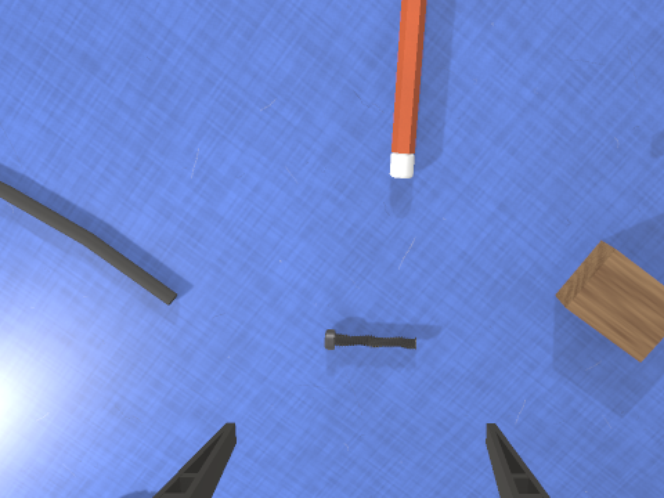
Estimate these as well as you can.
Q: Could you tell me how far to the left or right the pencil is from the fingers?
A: right: 0.6 in
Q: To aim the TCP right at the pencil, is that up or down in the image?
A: up
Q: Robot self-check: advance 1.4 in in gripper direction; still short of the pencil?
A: yes
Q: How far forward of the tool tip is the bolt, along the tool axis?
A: ~3.1 in
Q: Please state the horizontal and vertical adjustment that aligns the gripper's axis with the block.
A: right: 4.2 in, then up: 0.9 in
